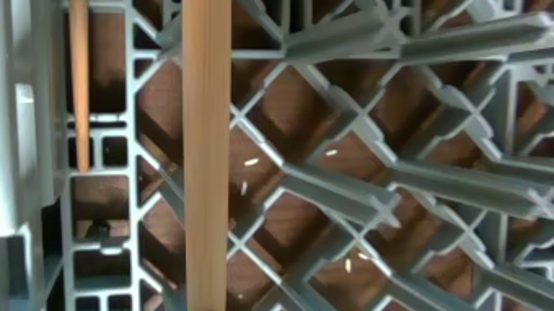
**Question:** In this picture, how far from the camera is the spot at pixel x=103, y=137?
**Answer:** 0.209 m

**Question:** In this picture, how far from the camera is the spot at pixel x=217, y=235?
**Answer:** 0.088 m

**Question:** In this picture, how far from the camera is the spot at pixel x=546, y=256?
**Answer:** 0.278 m

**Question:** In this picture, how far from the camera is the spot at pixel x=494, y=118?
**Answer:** 0.263 m

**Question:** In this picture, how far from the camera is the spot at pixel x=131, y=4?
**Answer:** 0.206 m

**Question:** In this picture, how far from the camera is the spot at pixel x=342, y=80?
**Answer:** 0.245 m

